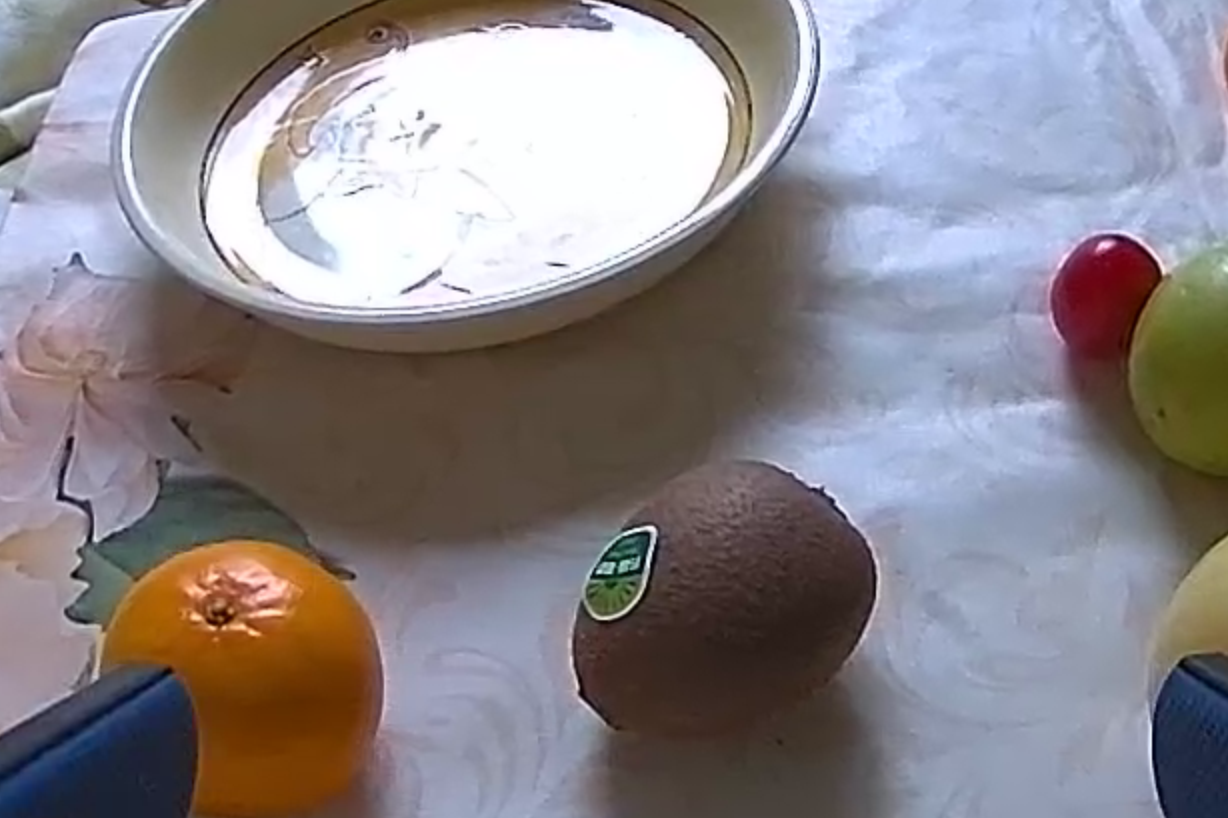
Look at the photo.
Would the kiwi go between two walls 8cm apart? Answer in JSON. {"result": true}
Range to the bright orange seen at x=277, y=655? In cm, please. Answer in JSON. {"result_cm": 26.9}
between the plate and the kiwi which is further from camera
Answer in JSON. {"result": "plate"}
